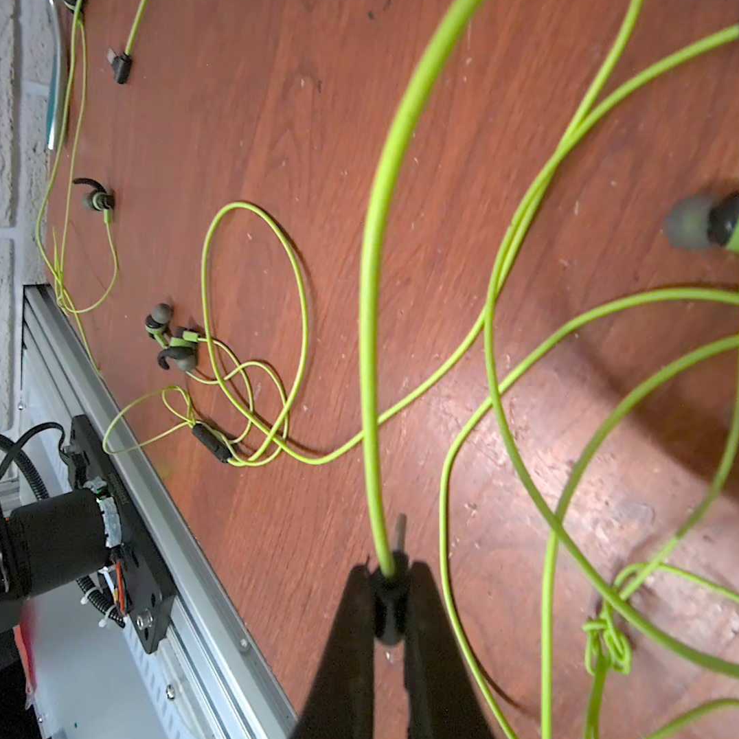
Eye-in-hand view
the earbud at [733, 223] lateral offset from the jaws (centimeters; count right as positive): 7
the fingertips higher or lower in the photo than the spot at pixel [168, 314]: lower
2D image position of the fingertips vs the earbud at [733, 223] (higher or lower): lower
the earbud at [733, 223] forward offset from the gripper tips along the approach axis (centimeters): 3
